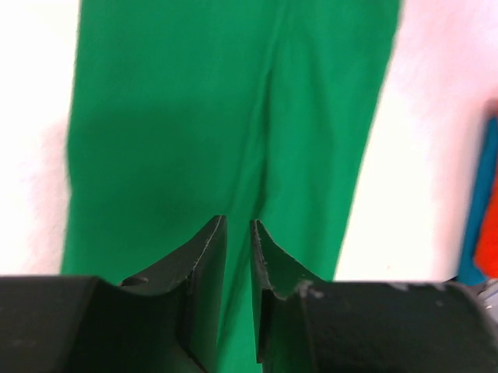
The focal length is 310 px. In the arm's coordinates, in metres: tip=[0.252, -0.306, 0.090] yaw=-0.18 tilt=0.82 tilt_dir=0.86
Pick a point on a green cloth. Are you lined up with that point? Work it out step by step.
Green cloth: pixel (230, 108)
Spot straight below the gripper: (193, 197)
Gap right in the picture: about 0.026 m
Gap up in the picture: about 0.059 m
Picture right, in the arm's axes = (cos(yaw), sin(yaw)) = (cos(-0.18), sin(-0.18)) = (0.984, -0.179)
Picture up, in the arm's axes = (-sin(yaw), cos(yaw)) = (0.179, 0.984)
Move = gap right * picture right + gap up * picture up = 0.026 * (0.984, -0.179) + 0.059 * (0.179, 0.984) = (0.036, 0.053) m
New position = tip + move = (0.252, -0.306) + (0.036, 0.053) = (0.288, -0.253) m
Length of the move = sqrt(0.036^2 + 0.053^2) = 0.064 m
Lined up (within 0.02 m)? 0.064 >= 0.02, so no
